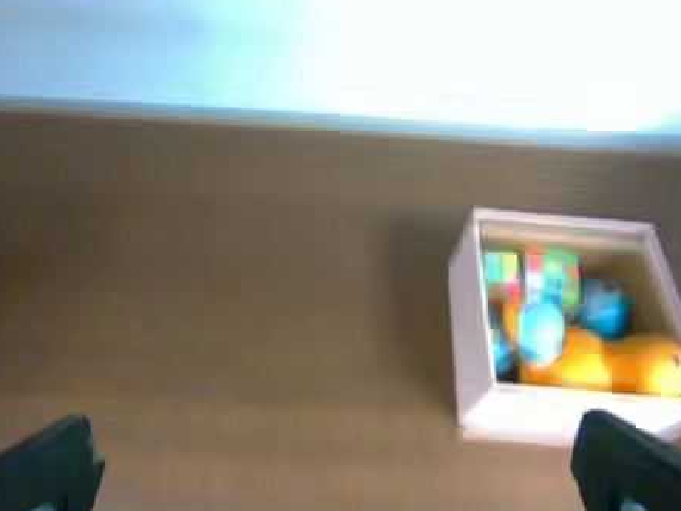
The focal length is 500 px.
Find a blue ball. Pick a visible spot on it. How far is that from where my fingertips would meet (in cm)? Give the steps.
Where the fingertips would meet: pixel (337, 439), depth: about 9.5 cm
Blue ball: pixel (606, 307), depth: about 50.2 cm
Ahead = object depth - fingertip depth = 50.2 - 9.5 = 40.7 cm
Right of the fingertips: about 26.7 cm
Down from the fingertips: about 1.2 cm
Distance = sqrt(ahead^2 + right^2 + down^2) = sqrt(40.7^2 + 26.7^2 + 1.2^2) = 48.7 cm
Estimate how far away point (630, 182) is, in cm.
69.4
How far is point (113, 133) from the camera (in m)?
0.673
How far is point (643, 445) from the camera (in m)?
0.076
